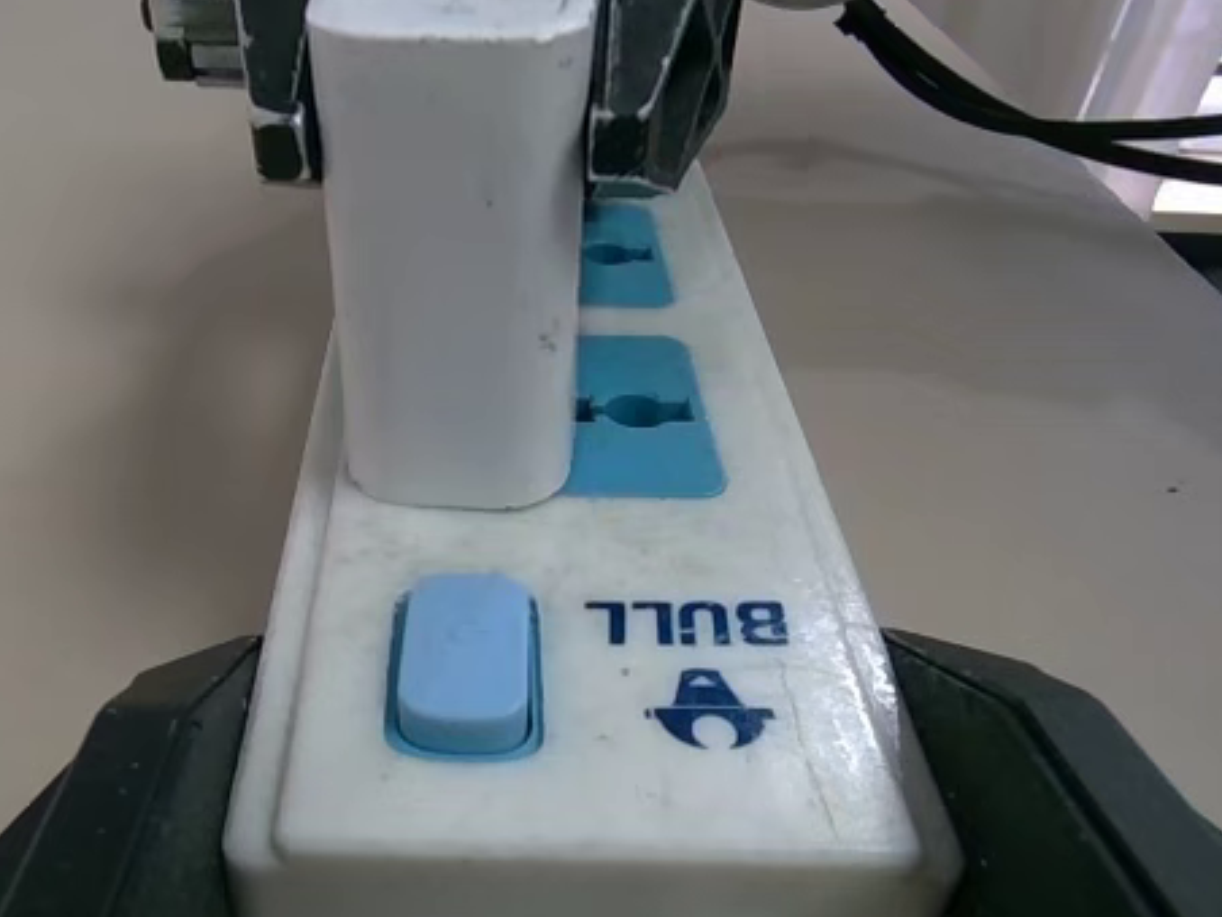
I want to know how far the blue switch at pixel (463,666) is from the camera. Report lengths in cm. 8.9 centimeters.
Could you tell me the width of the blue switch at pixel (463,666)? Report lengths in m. 0.012 meters.
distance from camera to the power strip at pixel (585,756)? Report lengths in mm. 87 millimeters.
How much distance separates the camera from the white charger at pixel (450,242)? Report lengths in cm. 8.7 centimeters.
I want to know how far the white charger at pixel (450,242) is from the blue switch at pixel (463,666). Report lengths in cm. 3.5 centimeters.
